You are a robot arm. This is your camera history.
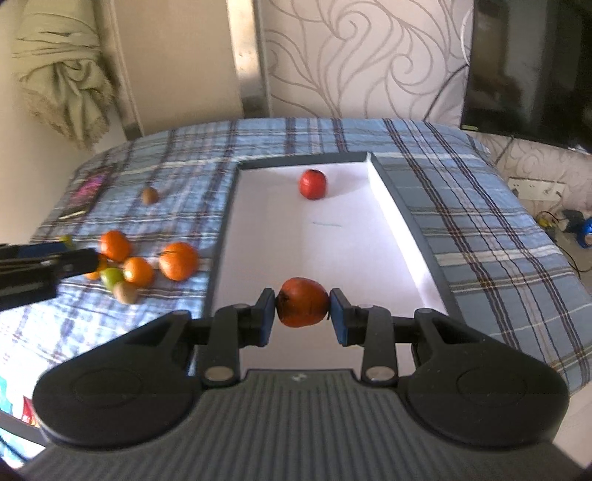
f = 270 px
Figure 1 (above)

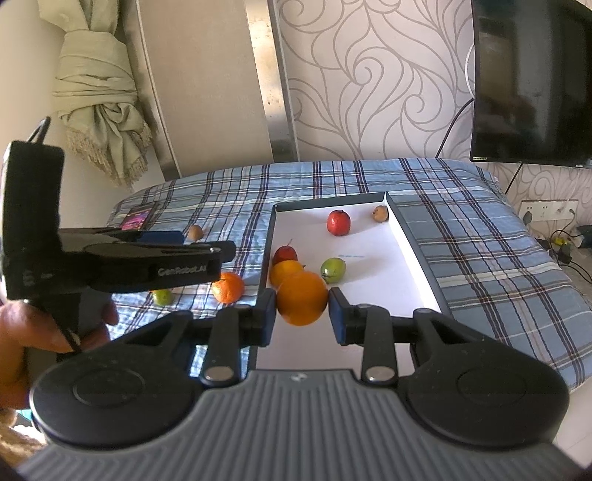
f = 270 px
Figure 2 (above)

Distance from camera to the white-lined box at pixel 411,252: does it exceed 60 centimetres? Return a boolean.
false
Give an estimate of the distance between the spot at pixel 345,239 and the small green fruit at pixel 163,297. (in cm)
Close to 25.5 centimetres.
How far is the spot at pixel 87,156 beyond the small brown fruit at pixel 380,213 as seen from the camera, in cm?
About 12.8 centimetres further away.
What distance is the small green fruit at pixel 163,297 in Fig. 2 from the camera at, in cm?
That's 31.1 centimetres.
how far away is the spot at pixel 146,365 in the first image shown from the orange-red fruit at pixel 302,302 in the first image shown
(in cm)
The distance is about 8.6 centimetres.
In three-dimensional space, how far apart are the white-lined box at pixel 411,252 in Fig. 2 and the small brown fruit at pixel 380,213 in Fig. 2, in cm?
Best guess: 10.1 centimetres.
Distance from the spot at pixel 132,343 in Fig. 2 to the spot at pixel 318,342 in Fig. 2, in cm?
Looks like 21.2 centimetres.
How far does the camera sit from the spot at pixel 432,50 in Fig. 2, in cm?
Approximately 50.6 centimetres.
